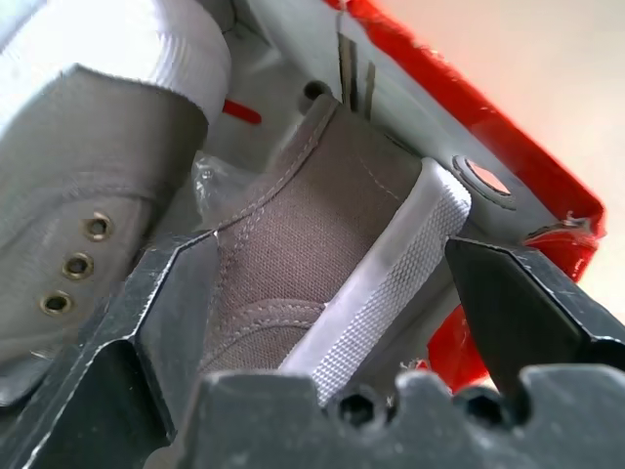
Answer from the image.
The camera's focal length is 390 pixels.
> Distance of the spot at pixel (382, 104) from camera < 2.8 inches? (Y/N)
N.
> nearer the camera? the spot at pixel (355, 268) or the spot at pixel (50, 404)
The spot at pixel (50, 404).
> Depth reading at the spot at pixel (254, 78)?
The spot at pixel (254, 78) sits about 6.2 inches away.
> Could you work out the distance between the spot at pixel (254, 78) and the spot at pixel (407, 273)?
I'd say 4.0 inches.
